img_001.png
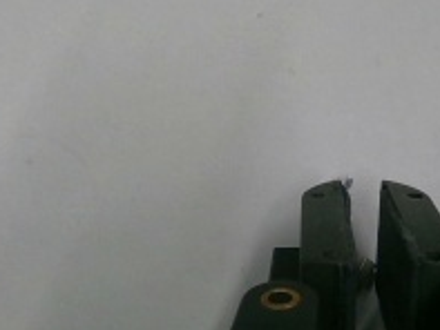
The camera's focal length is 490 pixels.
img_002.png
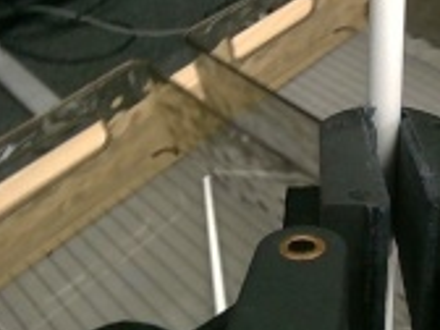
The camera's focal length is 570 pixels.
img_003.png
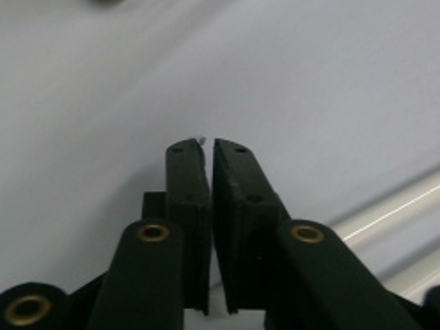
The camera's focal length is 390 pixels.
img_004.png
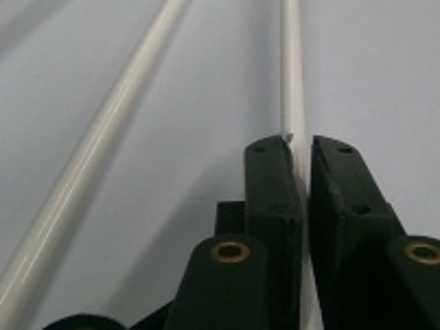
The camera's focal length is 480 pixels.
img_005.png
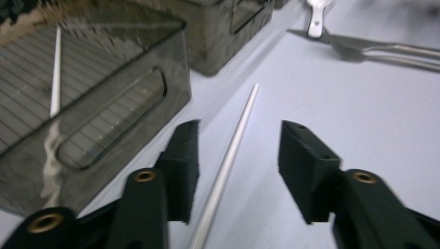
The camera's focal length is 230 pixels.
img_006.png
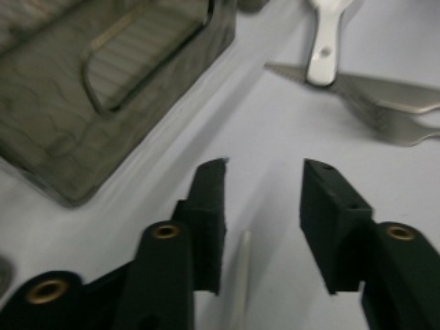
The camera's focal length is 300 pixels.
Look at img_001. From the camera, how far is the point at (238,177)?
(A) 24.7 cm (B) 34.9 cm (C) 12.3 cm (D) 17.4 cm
C
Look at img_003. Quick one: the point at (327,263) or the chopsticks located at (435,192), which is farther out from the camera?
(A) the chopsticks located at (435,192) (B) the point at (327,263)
A
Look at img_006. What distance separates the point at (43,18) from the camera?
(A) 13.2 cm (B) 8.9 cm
B
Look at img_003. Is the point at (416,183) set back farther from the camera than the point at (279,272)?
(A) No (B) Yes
B
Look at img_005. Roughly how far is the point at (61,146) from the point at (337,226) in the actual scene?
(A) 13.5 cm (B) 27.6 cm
A
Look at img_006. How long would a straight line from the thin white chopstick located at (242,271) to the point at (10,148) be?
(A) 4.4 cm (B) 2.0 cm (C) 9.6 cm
C
